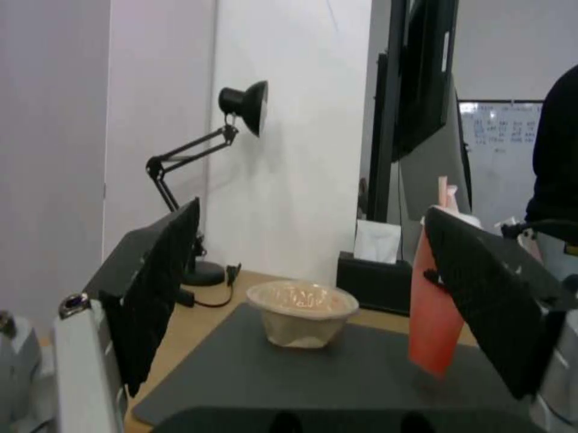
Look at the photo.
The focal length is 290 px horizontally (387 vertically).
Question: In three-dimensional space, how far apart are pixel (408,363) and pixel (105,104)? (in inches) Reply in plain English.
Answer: Pixel (408,363) and pixel (105,104) are 45.3 inches apart.

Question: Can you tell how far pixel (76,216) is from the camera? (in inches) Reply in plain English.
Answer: The distance from the camera to pixel (76,216) is 38.4 inches.

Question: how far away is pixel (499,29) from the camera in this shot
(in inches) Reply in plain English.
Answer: In camera coordinates, pixel (499,29) has a depth of 104.5 inches.

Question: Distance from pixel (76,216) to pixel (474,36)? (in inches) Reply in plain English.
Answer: A straight line from pixel (474,36) to pixel (76,216) would be 127.5 inches long.

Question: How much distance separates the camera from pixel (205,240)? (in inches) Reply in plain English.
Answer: The photo places pixel (205,240) at a depth of 41.3 inches.

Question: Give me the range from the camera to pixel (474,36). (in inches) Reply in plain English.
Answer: From the lens, pixel (474,36) is about 106.3 inches away.

